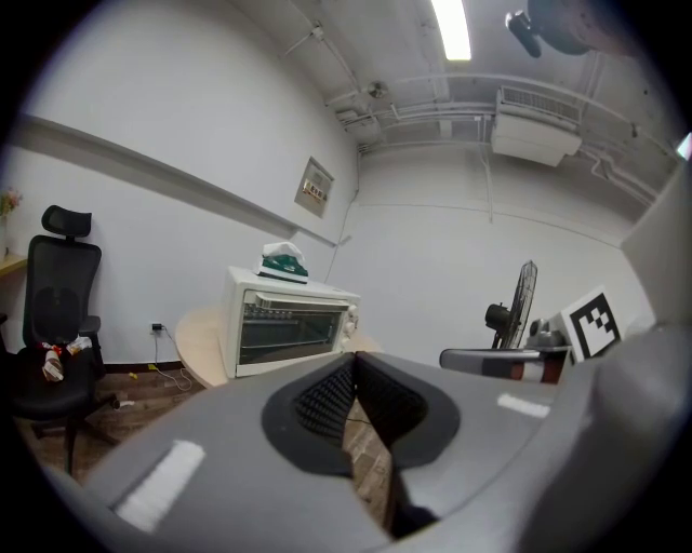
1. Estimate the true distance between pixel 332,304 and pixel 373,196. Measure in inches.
Roughly 79.5 inches.
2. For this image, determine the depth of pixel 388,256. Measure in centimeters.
The camera is 185.4 centimeters from pixel 388,256.
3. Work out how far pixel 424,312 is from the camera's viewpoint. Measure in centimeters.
158.4 centimeters or so.
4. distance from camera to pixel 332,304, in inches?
Around 18.7 inches.
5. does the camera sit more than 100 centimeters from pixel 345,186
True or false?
true
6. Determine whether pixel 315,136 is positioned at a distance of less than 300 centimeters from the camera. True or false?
true
